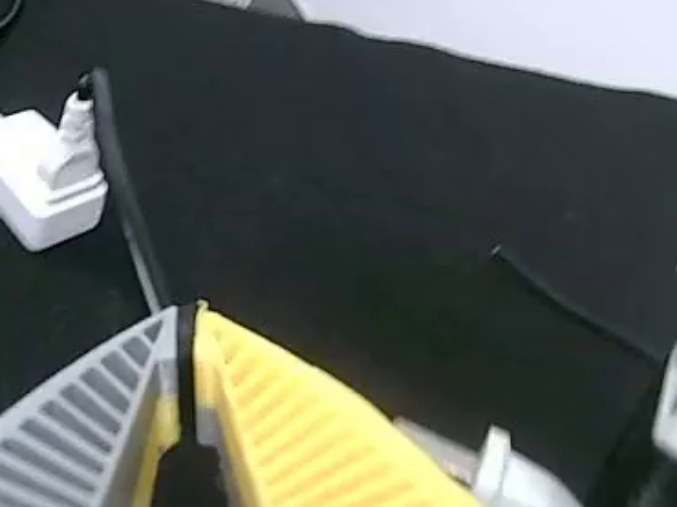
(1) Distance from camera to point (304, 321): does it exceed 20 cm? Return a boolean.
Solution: True
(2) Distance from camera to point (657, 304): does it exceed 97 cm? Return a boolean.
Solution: False
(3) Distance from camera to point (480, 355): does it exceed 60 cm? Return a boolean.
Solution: False
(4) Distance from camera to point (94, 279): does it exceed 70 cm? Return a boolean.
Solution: False
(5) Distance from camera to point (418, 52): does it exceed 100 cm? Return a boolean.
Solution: False
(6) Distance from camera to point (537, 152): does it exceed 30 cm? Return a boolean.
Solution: True
